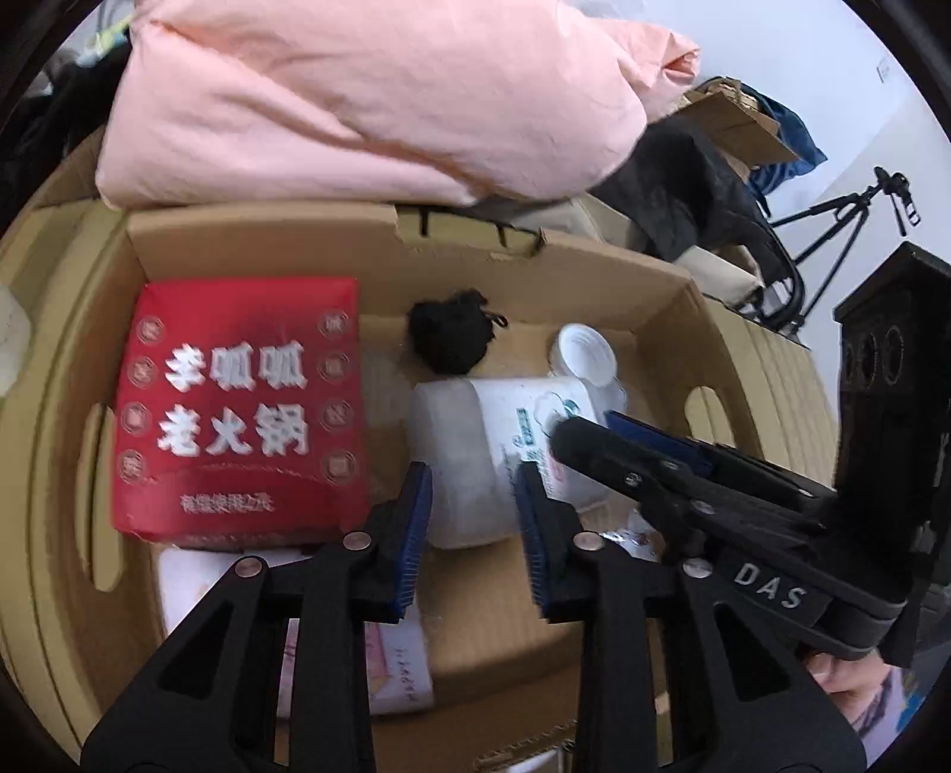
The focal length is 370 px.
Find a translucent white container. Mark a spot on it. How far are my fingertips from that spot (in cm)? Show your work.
Where the fingertips would meet: pixel (471, 473), depth ≈ 13.1 cm
Translucent white container: pixel (474, 430), depth ≈ 12.8 cm
Forward = object depth − fingertip depth = 12.8 − 13.1 = -0.3 cm
Right of the fingertips ≈ 0.1 cm
Down from the fingertips ≈ -1.6 cm
Total distance = √(forward² + right² + down²) = √((-0.3)² + 0.1² + (-1.6)²) = 1.6 cm
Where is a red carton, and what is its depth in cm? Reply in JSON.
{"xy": [239, 411], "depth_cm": 11.1}
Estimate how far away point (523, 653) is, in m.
0.134
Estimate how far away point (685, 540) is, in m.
0.074
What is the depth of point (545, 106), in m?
0.156
